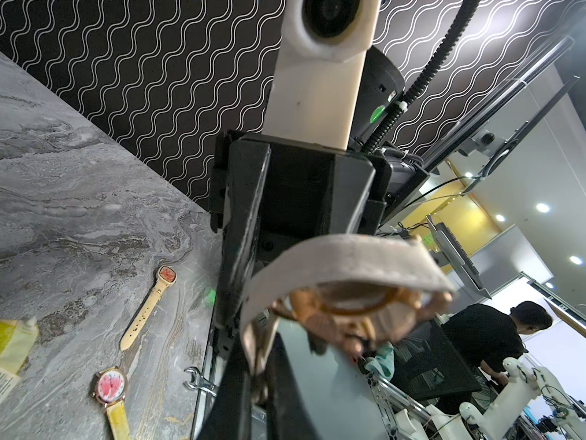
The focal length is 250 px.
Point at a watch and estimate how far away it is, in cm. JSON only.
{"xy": [166, 275], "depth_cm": 42.2}
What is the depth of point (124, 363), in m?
0.296
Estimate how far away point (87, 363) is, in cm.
27.1
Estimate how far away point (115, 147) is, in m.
0.601
